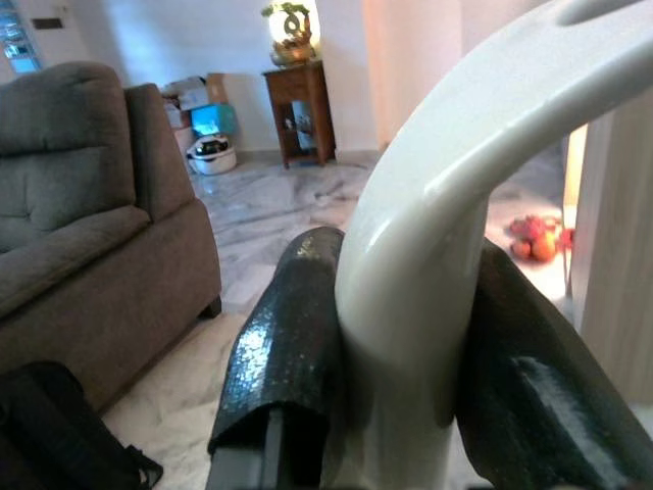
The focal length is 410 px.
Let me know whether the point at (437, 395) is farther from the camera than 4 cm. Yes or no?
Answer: yes
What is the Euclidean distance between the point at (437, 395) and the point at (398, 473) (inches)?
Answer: The distance from the point at (437, 395) to the point at (398, 473) is 0.9 in.
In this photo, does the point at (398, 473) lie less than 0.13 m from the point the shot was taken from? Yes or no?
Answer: yes
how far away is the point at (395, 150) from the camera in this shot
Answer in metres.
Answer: The point at (395, 150) is at a depth of 0.065 m.
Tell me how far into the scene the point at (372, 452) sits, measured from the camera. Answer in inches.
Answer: Along the camera's viewing axis, the point at (372, 452) is 2.9 in out.
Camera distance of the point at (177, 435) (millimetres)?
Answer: Along the camera's viewing axis, the point at (177, 435) is 1055 mm out.
